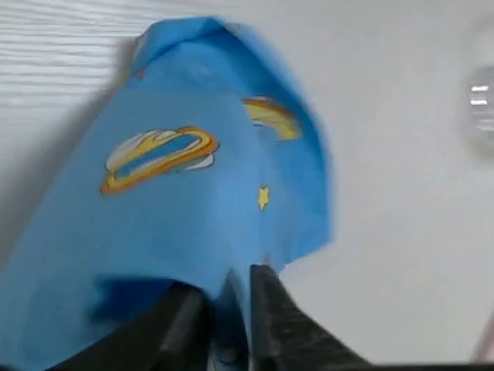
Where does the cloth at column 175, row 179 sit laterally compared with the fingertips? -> 1.7 cm left
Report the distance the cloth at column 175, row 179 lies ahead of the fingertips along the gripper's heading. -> 3.4 cm
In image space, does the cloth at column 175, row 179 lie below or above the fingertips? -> above
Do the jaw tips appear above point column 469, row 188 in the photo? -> no
